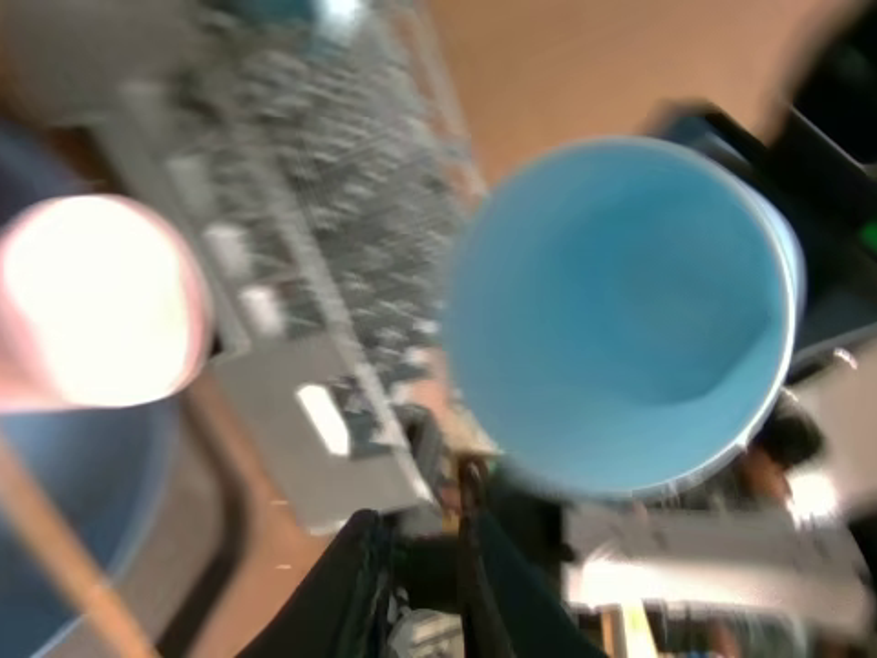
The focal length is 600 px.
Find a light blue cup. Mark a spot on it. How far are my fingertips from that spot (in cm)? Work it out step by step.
Where the fingertips would meet: at (411, 540), depth ≈ 9.5 cm
Light blue cup: at (625, 293), depth ≈ 17.3 cm
Forward = object depth - fingertip depth = 17.3 - 9.5 = 7.8 cm
Right of the fingertips ≈ 6.2 cm
Down from the fingertips ≈ -4.4 cm
Straight-line distance = √(forward² + right² + down²) = √(7.8² + 6.2² + (-4.4)²) = 10.9 cm
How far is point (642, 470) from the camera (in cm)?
16.0
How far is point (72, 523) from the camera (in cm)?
24.7
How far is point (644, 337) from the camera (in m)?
0.174
